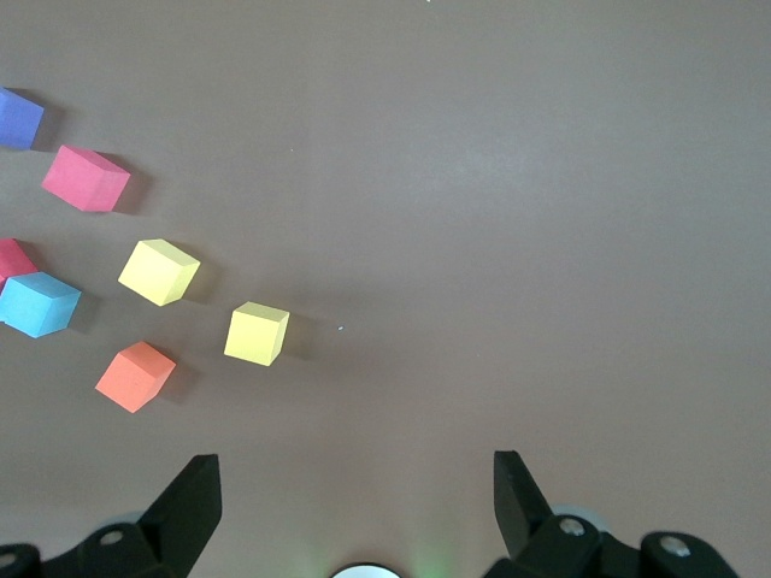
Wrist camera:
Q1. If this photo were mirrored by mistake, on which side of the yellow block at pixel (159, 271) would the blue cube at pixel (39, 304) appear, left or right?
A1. right

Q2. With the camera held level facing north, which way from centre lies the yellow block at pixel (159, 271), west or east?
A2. west

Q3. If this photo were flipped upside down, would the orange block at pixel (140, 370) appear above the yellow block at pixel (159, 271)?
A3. yes

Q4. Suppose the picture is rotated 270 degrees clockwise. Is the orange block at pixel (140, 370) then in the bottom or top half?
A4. bottom

